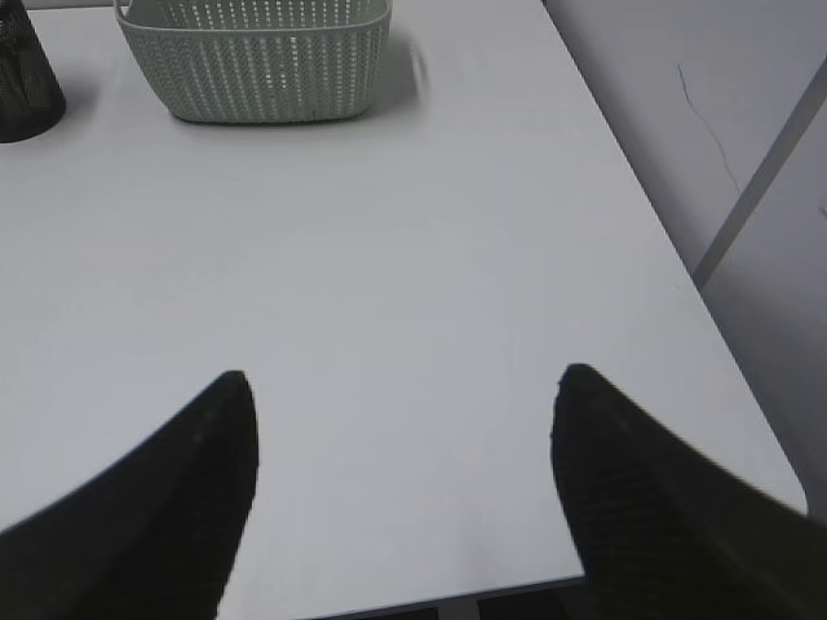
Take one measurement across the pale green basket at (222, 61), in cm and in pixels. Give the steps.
True span ≈ 17.5 cm
Opposite edges: (137, 61), (380, 61)
Span in the image = 380 - 137 = 243 px
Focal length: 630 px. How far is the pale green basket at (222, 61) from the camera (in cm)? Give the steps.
Depth = focal length × true span / span in the image = 630 × 17.5 / 243 = 45.4 cm
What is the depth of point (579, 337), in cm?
39.3
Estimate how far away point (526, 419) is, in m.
0.359
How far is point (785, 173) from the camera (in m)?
0.359
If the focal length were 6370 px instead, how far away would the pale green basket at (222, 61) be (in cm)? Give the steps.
Depth = focal length × true span / span in the image = 6370 × 17.5 / 243 = 458.7 cm
